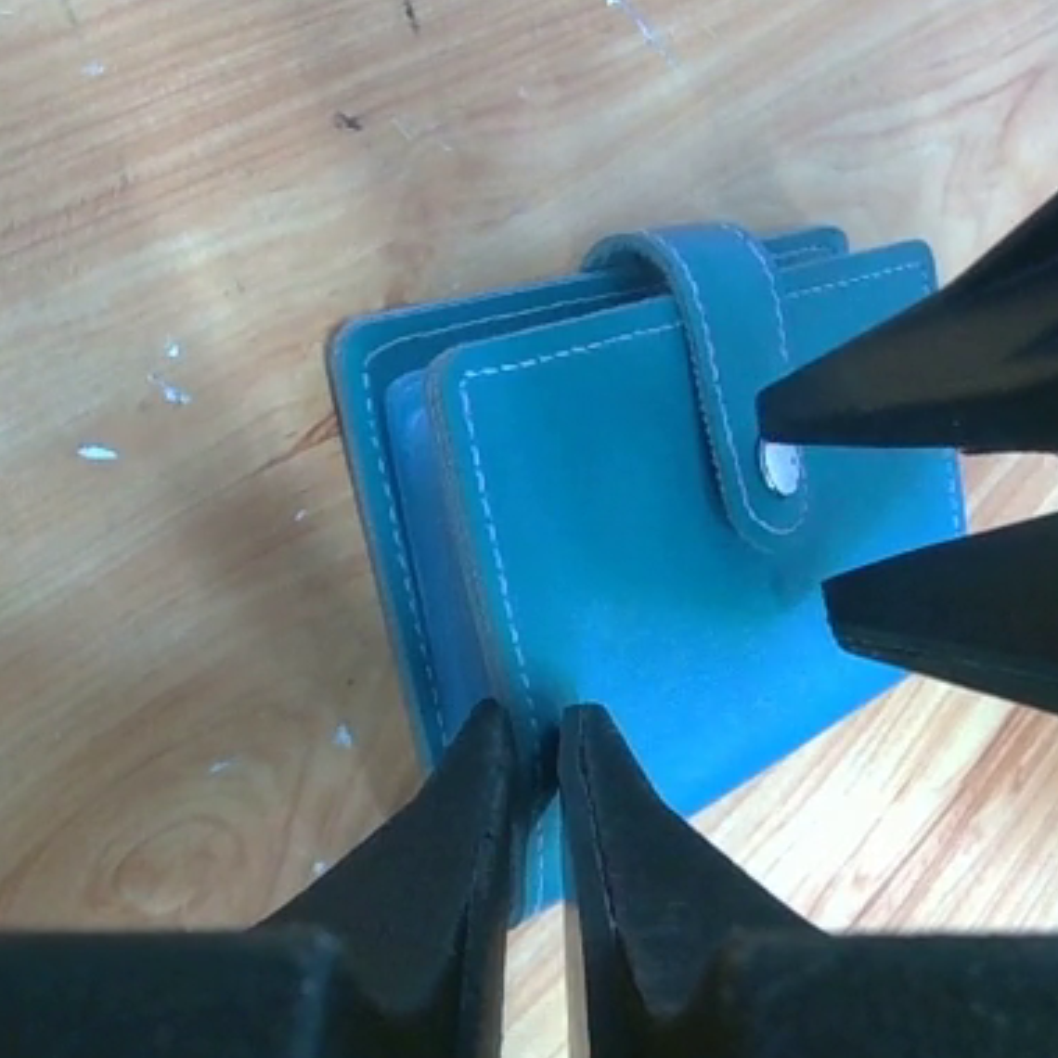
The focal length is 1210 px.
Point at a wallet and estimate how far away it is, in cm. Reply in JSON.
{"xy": [608, 544], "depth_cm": 14.9}
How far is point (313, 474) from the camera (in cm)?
14.5
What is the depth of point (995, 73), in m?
0.247
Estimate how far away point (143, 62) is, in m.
0.129
